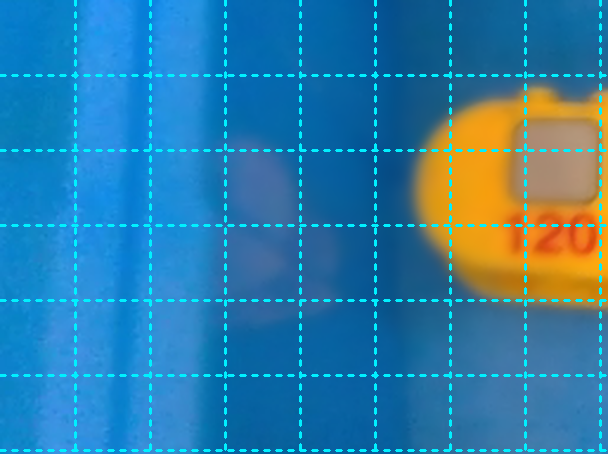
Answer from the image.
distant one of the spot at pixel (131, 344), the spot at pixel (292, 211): the spot at pixel (292, 211)
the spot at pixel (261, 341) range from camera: 13.9 cm
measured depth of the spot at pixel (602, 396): 20.5 cm
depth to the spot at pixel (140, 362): 12.2 cm
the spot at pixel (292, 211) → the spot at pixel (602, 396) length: 9.4 cm
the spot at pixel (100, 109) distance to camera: 13.5 cm
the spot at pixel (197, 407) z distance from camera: 11.8 cm
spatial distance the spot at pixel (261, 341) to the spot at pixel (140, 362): 2.2 cm
